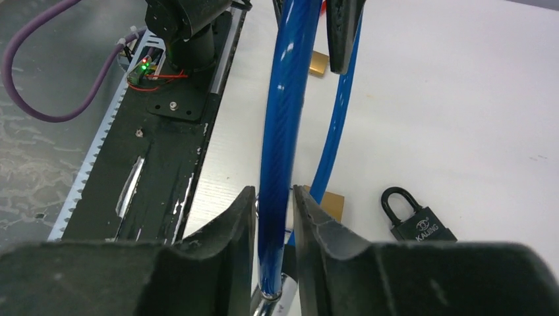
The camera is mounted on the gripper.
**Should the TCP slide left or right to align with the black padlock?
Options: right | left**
right

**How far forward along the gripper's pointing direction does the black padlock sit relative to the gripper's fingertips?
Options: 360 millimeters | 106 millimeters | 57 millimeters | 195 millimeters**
57 millimeters

